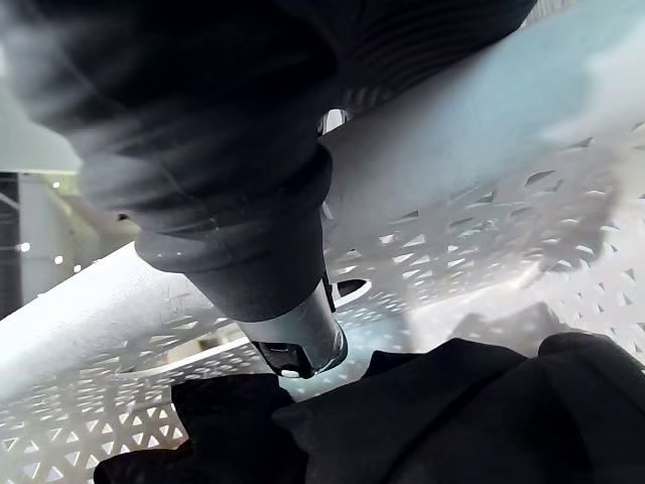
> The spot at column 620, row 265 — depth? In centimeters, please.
14.5 centimeters
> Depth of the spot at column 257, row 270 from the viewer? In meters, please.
0.061 meters
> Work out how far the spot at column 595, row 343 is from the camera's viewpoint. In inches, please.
6.3 inches
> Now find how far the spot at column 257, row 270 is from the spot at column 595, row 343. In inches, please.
7.6 inches
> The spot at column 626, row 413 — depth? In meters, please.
0.118 meters
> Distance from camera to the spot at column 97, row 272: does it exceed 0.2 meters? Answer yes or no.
no
